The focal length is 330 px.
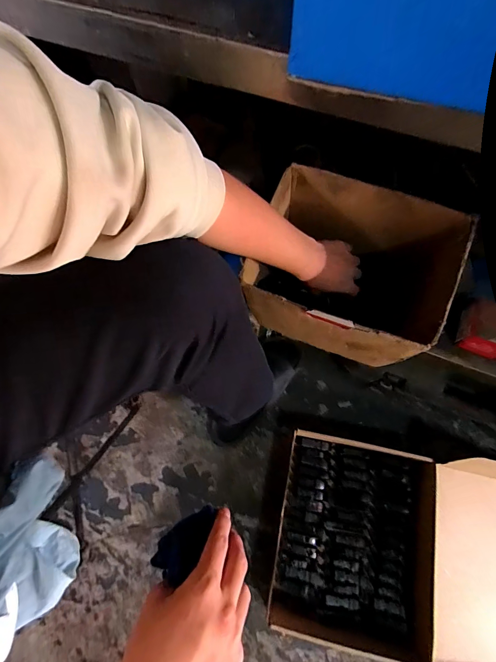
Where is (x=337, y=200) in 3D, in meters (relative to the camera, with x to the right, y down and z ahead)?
(0.129, -0.190, 0.486)

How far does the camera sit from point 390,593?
62.4 centimetres

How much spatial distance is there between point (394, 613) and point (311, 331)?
21.97 inches

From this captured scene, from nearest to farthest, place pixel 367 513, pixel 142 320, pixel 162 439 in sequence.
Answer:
pixel 142 320, pixel 367 513, pixel 162 439

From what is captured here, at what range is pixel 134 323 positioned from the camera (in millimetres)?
288

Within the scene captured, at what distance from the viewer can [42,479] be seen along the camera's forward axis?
41.0cm

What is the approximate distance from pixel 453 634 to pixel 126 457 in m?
0.681

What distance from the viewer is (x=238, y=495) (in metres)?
0.710

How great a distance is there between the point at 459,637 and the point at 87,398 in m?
0.726

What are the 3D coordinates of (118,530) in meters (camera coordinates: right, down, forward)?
(-0.262, 0.404, 0.679)

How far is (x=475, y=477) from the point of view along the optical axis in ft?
2.165

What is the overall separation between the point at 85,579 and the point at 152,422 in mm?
312

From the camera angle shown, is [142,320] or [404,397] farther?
[404,397]

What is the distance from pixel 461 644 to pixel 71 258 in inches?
32.36

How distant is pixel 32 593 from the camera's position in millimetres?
401

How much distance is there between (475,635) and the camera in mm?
579

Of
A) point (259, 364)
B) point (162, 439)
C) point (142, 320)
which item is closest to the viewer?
point (142, 320)

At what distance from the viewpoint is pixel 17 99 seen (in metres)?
0.177

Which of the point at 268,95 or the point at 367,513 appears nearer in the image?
the point at 268,95

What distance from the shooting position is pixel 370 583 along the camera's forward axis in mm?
633

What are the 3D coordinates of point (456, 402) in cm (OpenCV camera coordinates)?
(43.5, 15.0, 69.9)

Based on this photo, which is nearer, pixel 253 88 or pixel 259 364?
pixel 253 88

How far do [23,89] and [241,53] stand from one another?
17.2cm
